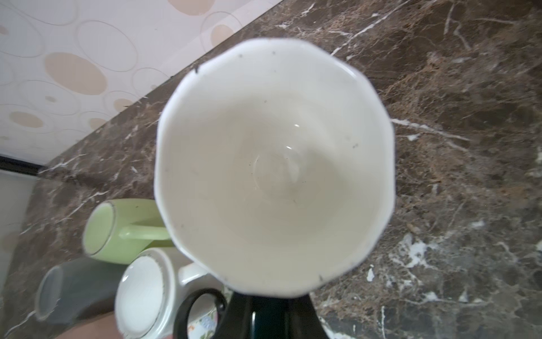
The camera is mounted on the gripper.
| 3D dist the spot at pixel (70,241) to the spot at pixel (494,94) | 29.7 inches |
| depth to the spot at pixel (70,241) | 16.7 inches |
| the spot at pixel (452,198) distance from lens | 7.2 inches |
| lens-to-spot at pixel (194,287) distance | 7.7 inches |
